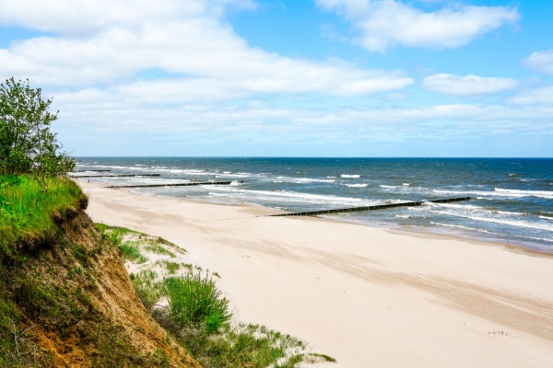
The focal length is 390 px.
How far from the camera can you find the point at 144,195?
52.3 metres

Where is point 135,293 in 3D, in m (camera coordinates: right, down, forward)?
(-3.15, 2.47, 8.79)

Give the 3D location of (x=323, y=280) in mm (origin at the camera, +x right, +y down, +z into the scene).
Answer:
(1971, 3999, 16281)

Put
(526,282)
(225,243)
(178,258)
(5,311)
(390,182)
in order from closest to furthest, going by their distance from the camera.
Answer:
(5,311)
(178,258)
(526,282)
(225,243)
(390,182)

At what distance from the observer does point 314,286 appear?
14961 millimetres

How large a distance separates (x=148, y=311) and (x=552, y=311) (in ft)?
48.9

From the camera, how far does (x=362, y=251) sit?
23250 mm

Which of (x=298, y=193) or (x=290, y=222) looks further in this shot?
(x=298, y=193)

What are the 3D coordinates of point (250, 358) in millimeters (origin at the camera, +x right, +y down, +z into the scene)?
(-561, 3727, 8367)

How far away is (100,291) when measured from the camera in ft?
22.0

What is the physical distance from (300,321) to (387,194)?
50.0 m

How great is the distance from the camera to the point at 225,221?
32094mm

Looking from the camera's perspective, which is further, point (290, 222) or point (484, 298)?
point (290, 222)

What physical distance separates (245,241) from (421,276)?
34.4ft

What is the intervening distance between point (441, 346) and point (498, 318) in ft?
15.5

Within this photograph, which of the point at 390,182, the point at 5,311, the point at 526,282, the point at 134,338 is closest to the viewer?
the point at 5,311

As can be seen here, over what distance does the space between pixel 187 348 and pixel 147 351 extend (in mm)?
2020

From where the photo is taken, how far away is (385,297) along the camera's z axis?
48.8 ft

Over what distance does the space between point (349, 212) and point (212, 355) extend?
32992mm

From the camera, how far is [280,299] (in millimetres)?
12750

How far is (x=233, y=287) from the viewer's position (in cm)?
1311

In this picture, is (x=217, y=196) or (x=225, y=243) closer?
(x=225, y=243)

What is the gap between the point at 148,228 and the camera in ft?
87.7
